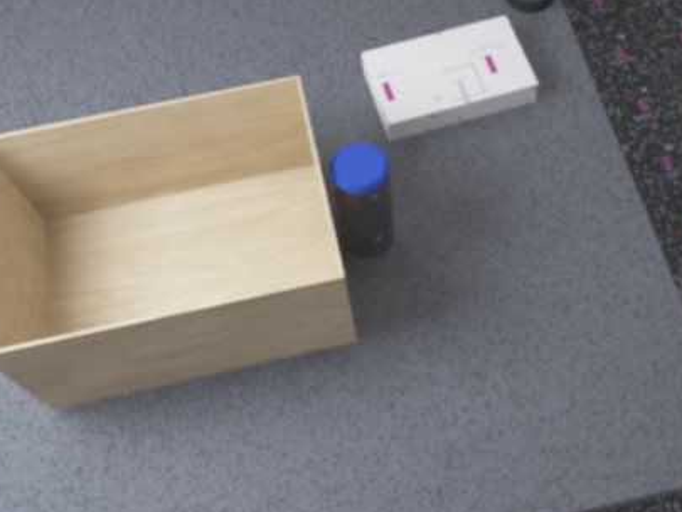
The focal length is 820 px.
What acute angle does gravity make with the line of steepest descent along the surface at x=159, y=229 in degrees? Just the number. 90
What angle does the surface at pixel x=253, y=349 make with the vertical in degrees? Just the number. 0
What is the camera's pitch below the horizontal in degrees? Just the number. 62
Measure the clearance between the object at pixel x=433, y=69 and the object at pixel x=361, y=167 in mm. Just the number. 94
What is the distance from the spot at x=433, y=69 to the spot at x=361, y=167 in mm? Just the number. 229
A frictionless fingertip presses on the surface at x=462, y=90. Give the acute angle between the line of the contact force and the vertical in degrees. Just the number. 0
